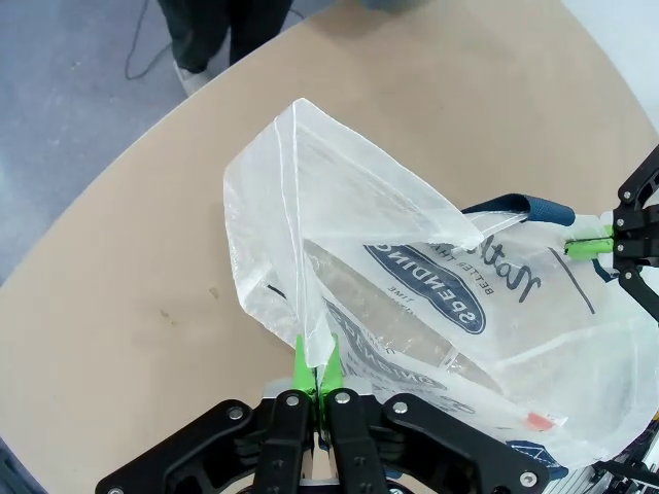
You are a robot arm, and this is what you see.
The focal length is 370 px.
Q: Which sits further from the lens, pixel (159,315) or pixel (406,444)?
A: Pixel (159,315).
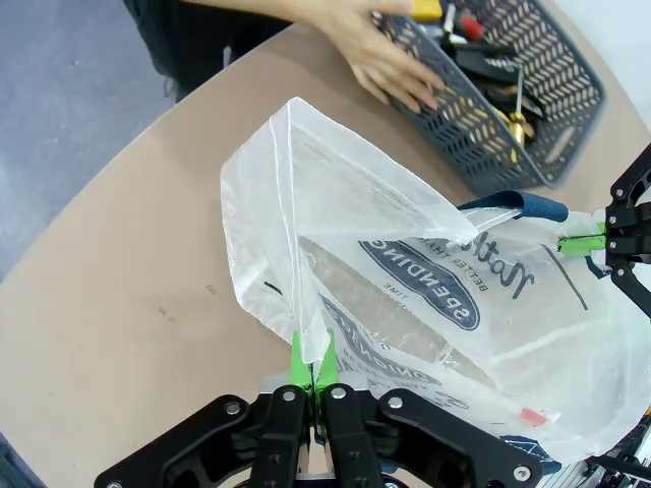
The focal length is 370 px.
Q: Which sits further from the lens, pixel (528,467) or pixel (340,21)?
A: Pixel (340,21).
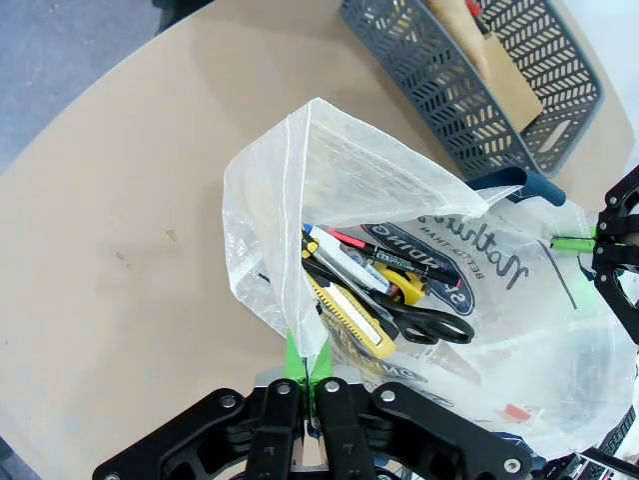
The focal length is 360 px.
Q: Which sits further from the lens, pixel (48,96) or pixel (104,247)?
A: Pixel (48,96).
